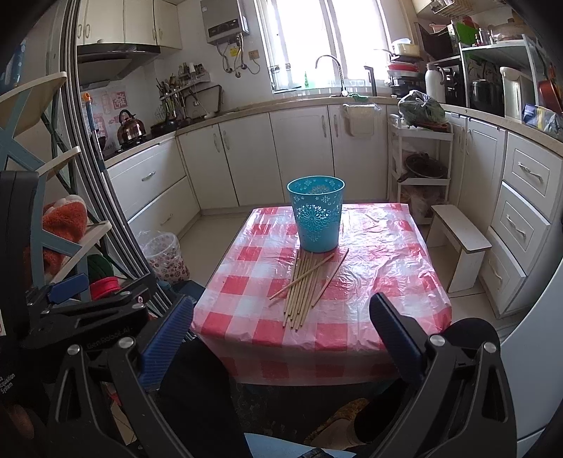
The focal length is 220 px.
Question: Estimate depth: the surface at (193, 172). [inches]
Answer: about 61.3 in

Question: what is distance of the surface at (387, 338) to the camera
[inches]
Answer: about 3.5 in

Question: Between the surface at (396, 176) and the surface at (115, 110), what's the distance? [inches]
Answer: about 86.8 in

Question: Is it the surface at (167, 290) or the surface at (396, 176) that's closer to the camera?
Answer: the surface at (167, 290)

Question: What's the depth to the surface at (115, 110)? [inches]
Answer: about 46.8 in

